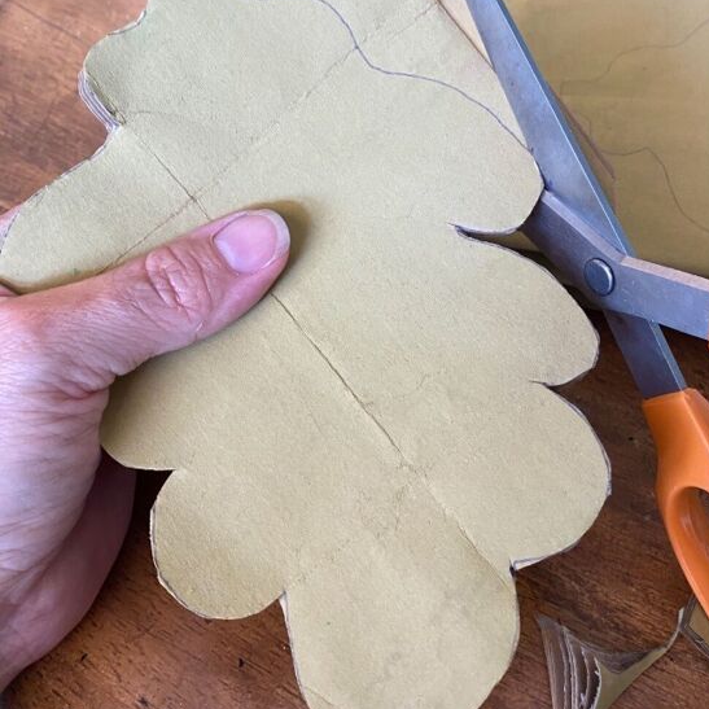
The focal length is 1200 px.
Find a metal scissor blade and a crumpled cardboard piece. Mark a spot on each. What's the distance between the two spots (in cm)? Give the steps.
Metal scissor blade: at (552, 144), depth ≈ 29.3 cm
Crumpled cardboard piece: at (589, 674), depth ≈ 28.1 cm
Offset across the image ≈ 12.6 cm
Depth offset = 29.3 - 28.1 = 1.2 cm
Distance = √(offset across the image² + depth offset²) = √(12.6² + 1.2²) = 12.7 cm
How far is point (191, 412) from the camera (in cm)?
27.3
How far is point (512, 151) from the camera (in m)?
0.29
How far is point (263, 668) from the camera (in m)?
0.29
